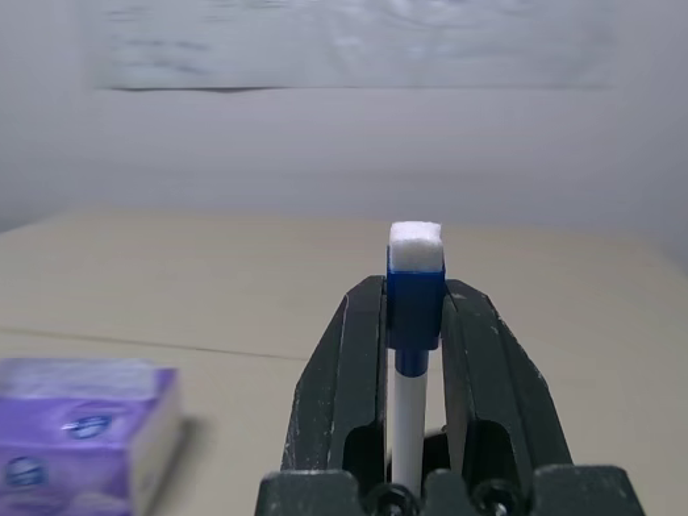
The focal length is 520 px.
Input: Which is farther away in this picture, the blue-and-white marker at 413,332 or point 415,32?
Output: point 415,32
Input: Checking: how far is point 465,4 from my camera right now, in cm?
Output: 111.5 cm
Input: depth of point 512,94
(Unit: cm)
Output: 115.9 cm
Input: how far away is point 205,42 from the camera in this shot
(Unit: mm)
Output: 1225 mm
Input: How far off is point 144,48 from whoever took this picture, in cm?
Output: 125.3 cm
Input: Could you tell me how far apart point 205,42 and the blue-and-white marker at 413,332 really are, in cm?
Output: 127.4 cm
